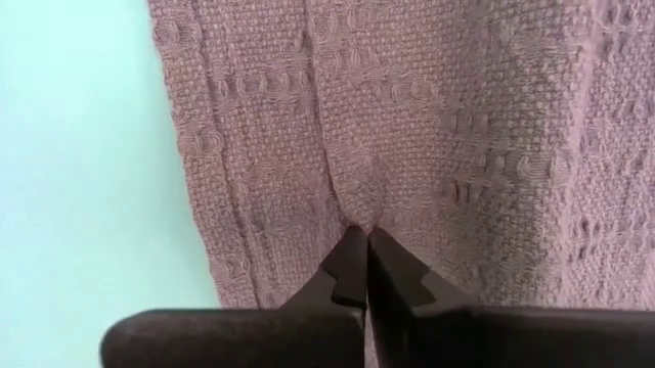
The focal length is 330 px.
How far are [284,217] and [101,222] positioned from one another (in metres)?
0.067

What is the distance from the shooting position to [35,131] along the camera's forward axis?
0.370 feet

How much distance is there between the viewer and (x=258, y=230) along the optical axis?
0.113 m

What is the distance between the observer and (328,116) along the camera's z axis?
10.5cm

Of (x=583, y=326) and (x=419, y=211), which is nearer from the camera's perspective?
(x=583, y=326)

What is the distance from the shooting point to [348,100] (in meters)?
0.104

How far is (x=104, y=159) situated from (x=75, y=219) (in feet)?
0.080

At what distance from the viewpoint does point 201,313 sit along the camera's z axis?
35 millimetres

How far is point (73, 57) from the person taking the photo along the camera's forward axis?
0.364 feet

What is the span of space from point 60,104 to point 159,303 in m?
0.078

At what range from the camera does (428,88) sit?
0.339 feet

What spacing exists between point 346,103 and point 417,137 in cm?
2.6

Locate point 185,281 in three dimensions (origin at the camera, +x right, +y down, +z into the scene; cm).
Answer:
(-5.4, 3.7, 12.5)

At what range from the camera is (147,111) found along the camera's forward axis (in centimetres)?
11.6

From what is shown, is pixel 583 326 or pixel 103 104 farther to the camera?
pixel 103 104

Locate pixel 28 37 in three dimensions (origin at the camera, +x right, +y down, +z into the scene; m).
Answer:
(-0.099, -0.049, 0.109)

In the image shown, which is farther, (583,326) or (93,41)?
(93,41)
